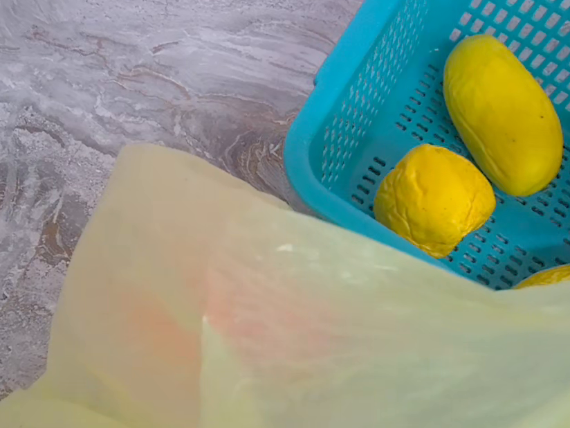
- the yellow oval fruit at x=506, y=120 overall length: 5 inches
